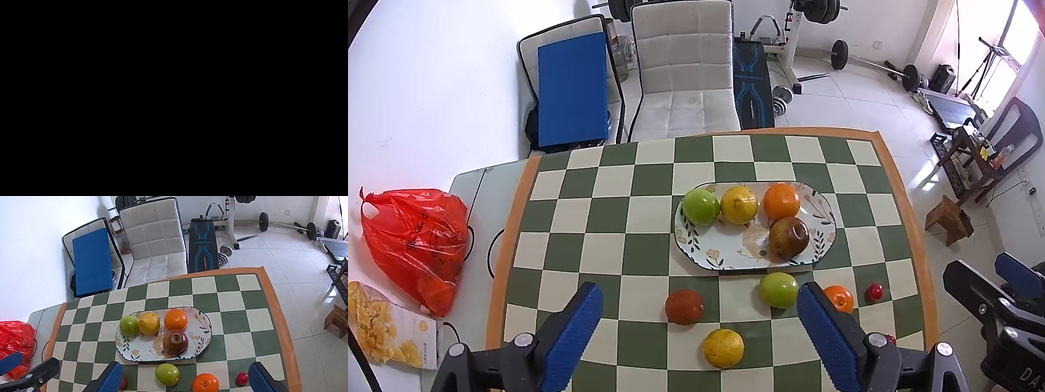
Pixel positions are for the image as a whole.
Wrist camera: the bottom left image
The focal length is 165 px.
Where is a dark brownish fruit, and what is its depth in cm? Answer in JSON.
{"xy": [175, 342], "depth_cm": 39.2}
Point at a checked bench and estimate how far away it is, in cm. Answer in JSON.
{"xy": [239, 301], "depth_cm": 50.4}
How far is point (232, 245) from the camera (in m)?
1.820
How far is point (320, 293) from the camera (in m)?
1.310
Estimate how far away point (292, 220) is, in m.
1.875
